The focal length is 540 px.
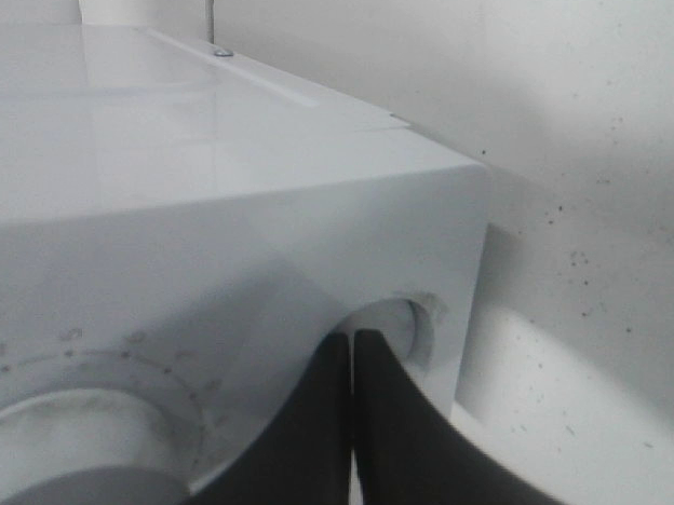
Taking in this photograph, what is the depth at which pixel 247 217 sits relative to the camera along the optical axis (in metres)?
0.090

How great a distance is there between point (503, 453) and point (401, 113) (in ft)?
0.349

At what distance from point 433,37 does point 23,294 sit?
0.129 metres

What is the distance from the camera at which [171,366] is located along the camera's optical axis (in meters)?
0.093

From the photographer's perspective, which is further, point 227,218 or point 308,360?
point 308,360

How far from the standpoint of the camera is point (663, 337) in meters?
0.110

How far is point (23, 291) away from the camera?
0.077 meters

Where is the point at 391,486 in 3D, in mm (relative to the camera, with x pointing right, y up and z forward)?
(7, -29, 69)

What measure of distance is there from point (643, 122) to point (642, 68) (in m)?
0.011

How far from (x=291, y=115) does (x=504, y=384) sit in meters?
0.093

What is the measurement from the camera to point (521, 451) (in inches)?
5.83

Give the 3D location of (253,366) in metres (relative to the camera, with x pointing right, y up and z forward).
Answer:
(-0.016, -0.021, 0.102)

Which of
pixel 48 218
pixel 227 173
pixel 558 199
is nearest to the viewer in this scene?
pixel 48 218

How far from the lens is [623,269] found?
0.115 m

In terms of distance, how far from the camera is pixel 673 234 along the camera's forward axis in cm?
10.5

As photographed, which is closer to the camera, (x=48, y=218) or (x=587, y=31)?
(x=48, y=218)

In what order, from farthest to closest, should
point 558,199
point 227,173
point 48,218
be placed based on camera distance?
1. point 558,199
2. point 227,173
3. point 48,218

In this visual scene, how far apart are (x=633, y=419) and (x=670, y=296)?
29 mm

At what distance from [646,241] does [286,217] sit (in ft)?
0.241

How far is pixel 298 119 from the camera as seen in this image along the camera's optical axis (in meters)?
0.142

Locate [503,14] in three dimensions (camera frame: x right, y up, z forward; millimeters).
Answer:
(42, 60, 135)

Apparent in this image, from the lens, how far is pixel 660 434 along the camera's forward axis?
0.113 m

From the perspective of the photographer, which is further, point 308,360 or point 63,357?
point 308,360
